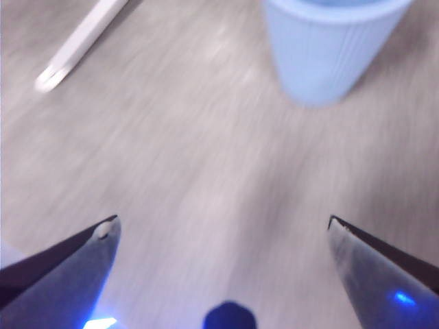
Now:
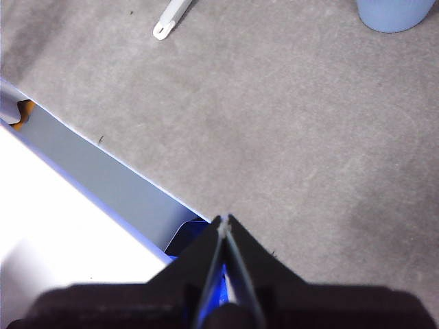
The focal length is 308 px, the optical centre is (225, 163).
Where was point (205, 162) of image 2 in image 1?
hidden
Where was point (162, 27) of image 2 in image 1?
[51, 75]
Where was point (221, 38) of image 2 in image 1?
[126, 93]
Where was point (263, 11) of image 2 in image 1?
[176, 67]
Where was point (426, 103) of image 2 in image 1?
[353, 188]
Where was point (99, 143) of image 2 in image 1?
out of view
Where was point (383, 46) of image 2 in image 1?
[306, 119]
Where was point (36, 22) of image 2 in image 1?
out of view
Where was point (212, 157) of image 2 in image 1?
hidden
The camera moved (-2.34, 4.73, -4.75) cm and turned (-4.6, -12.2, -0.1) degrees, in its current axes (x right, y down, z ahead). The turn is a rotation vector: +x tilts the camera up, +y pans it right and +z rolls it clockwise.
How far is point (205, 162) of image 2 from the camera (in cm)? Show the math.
Match in image 1: hidden, so can't triangulate
Depth by eye ≈ 29.0 cm
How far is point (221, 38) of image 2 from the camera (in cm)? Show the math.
Match in image 1: (126, 93)
Lens distortion: small
Corrected for the turn = (126, 93) rotated by (4.6, 12.2, 0.1) degrees = (194, 70)
Shift in y = 70 - 38 = 32 px
Pixels from centre = 70 - 163 = -93 px
Depth = (focal length · move down - pixels from centre · move ahead) / shift = (308 · 4.73 - (-93) · (-4.75)) / 32 = (1456.84 - 441.75) / 32 = 1015.09 / 32 = 31.7 cm
